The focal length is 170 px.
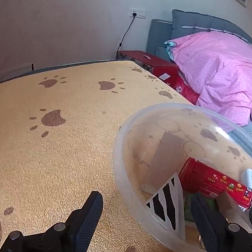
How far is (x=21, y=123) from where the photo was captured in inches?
8.80

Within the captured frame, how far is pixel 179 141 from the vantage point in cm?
23.0

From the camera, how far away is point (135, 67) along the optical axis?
1.525 ft

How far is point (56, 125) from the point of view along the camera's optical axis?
8.98 inches

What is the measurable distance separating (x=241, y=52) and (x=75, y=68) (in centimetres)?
129.7

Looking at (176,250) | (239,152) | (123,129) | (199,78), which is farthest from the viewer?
(199,78)

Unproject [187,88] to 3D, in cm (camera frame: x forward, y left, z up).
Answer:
(127.0, -49.1, 31.7)

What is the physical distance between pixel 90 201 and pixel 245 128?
113.3cm

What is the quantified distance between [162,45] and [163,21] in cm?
26.6

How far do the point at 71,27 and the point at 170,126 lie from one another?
137.0 centimetres

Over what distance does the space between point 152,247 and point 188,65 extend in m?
1.325

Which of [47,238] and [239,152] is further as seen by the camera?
[239,152]

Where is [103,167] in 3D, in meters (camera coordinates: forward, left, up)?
(0.182, 0.026, -0.046)

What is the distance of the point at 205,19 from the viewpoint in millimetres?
1362

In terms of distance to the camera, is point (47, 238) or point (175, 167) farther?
point (175, 167)

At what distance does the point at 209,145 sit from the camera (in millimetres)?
234

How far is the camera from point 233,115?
2.935ft

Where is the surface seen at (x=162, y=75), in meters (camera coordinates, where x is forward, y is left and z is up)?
(1.201, -0.262, 0.391)

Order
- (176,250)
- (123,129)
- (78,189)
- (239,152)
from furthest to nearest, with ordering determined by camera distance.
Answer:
1. (239,152)
2. (123,129)
3. (78,189)
4. (176,250)

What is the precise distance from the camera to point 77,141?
20.9cm

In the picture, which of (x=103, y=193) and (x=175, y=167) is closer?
(x=103, y=193)

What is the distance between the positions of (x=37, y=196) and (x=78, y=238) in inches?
4.09

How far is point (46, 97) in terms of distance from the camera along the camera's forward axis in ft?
0.931
